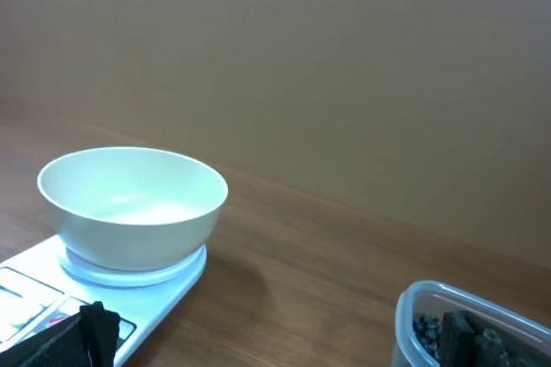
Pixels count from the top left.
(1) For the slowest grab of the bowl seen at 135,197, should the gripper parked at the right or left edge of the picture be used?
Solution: right
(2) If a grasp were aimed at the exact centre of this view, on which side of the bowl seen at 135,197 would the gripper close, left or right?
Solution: right
